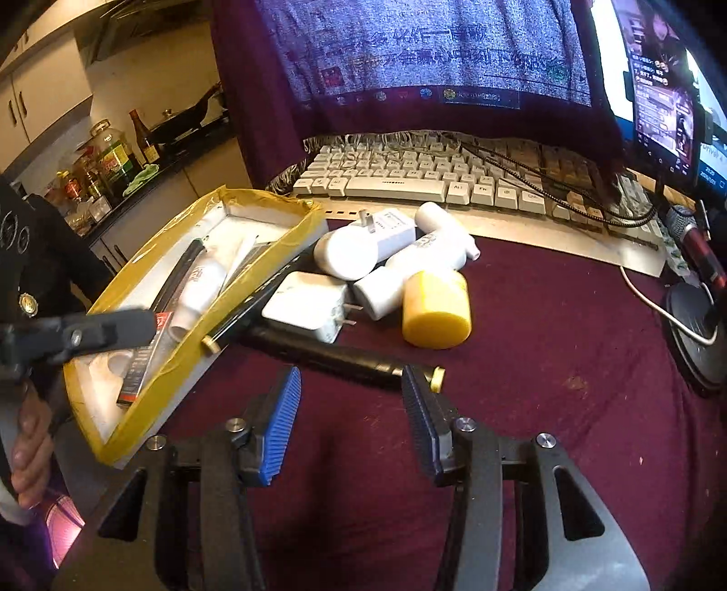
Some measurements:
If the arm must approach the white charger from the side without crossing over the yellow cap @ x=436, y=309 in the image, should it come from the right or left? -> Left.
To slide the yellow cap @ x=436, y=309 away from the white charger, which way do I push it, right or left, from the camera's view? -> Right.
